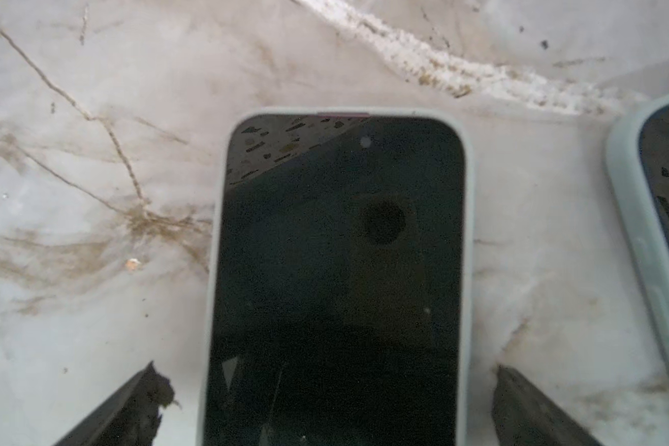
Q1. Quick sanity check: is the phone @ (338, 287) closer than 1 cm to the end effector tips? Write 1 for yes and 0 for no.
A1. 0

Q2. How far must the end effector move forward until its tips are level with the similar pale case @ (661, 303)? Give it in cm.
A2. 0.5 cm.

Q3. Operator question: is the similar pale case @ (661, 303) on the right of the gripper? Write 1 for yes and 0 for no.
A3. 1

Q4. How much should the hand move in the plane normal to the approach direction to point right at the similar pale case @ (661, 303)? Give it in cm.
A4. Right by 8.9 cm, up by 2.3 cm.

